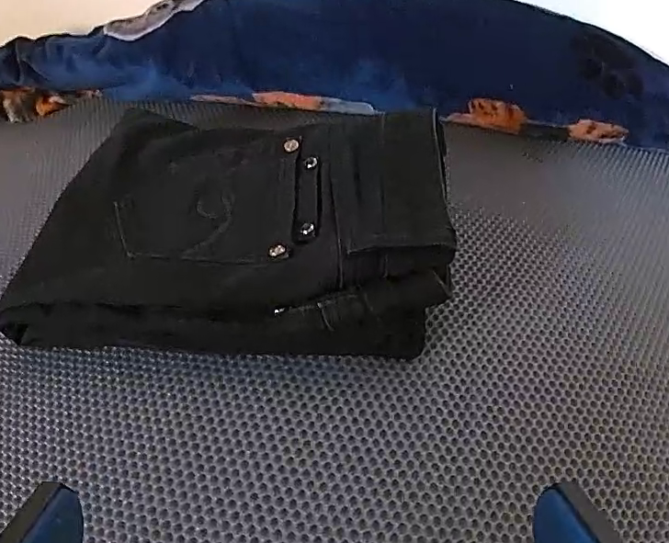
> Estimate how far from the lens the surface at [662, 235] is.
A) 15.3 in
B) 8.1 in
A)
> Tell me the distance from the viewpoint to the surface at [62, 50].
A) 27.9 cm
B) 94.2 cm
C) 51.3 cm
C)
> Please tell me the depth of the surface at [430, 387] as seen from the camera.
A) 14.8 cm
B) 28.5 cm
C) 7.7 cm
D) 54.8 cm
B)
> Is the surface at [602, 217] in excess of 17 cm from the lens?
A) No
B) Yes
B)
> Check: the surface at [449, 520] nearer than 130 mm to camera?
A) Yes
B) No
B)
